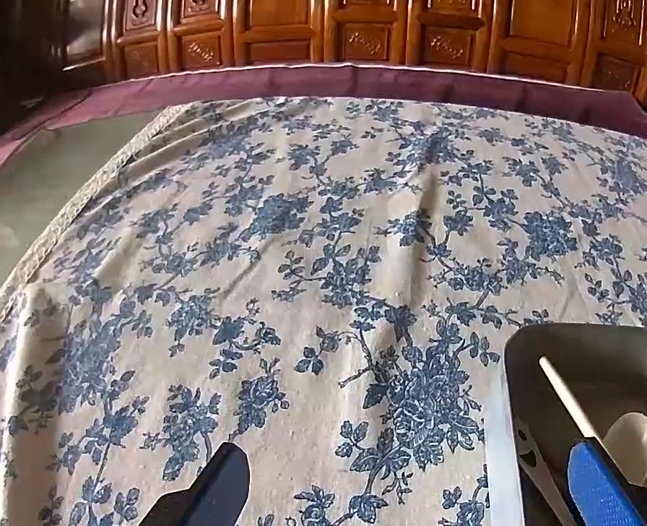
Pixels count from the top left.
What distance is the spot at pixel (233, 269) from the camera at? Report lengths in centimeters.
The camera is 33.2 cm from the spot at pixel (233, 269).
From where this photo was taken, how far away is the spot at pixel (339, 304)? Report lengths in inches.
It's roughly 11.6 in from the lens.
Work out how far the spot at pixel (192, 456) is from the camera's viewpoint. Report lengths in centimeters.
Roughly 22.1 cm from the viewpoint.
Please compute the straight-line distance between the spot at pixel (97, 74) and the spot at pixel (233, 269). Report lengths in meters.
Roughly 1.373 m in a straight line.
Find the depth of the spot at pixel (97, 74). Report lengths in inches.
50.7 in, roughly.
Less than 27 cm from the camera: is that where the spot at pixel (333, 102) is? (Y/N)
N
